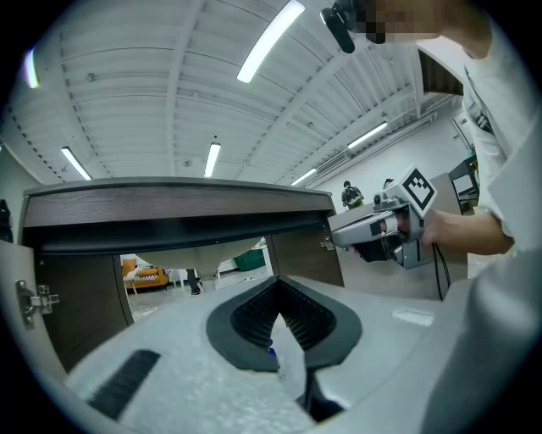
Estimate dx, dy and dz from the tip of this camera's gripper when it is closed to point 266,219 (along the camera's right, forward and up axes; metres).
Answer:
(-0.025, 0.155, 0.044)

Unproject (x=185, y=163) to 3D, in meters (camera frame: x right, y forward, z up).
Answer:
(-1.899, 2.306, 1.103)

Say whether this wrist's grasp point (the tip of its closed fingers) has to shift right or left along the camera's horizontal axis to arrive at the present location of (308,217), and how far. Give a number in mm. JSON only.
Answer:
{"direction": "right", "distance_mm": 89}

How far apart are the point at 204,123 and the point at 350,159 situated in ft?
14.326

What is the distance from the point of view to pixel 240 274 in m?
3.158

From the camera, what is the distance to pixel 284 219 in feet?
0.971

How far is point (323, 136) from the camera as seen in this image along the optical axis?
2996 mm

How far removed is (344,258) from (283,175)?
15.146 feet

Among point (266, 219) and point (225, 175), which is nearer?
point (266, 219)

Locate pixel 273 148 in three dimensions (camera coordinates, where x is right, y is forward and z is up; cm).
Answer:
(-1.6, 316.0, 174.5)

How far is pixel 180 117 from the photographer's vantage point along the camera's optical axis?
1.602 m

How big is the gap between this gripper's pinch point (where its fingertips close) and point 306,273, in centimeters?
48.7

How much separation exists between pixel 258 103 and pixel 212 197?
8.392 ft

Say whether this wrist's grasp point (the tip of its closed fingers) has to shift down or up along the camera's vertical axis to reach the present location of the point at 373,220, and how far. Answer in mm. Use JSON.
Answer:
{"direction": "up", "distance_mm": 44}

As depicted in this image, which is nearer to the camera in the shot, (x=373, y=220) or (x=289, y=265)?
(x=373, y=220)

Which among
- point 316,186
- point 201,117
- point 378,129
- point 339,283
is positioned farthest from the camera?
point 316,186

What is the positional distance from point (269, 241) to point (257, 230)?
52.6cm

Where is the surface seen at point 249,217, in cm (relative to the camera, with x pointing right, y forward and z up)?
(-4.8, 24.2, -0.5)

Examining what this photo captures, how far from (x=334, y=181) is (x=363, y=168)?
3.991 feet

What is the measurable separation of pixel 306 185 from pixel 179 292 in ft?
18.103

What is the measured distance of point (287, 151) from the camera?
336.7cm

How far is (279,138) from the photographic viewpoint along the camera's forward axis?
283.2 cm

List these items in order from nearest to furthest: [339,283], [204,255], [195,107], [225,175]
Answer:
1. [204,255]
2. [339,283]
3. [195,107]
4. [225,175]

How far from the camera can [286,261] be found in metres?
0.640

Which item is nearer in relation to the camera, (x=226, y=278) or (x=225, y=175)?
(x=226, y=278)

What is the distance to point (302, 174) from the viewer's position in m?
4.549

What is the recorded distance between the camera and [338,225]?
0.384 metres
